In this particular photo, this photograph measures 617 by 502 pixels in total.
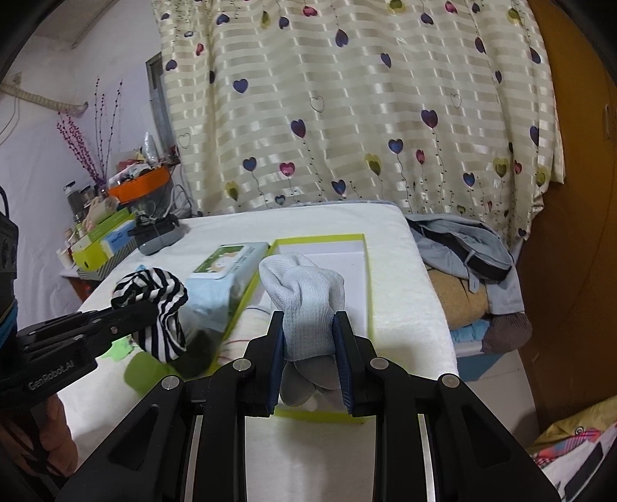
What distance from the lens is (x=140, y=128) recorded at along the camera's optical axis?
75.8cm

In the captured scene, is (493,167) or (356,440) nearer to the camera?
(356,440)

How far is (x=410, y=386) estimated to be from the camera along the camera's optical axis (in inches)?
2.50

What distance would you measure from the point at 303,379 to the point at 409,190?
73.2 centimetres

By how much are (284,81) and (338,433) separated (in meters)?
0.819

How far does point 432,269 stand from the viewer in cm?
56.7

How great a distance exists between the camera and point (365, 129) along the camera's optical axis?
2.075ft

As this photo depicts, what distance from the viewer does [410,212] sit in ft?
2.379

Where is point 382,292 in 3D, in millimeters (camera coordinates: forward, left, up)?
(306, -101, -44)

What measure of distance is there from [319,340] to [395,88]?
0.717 metres

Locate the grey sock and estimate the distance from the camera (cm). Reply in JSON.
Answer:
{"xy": [309, 297], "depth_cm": 11.3}

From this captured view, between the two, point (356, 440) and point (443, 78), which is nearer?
point (356, 440)

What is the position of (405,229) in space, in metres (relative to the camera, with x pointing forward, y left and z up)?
(0.441, -0.196, 0.059)

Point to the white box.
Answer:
[365,294]

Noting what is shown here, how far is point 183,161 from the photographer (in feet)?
2.167

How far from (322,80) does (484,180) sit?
0.617 meters

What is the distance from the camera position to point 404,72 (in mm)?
520

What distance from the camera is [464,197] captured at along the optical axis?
2.225 feet
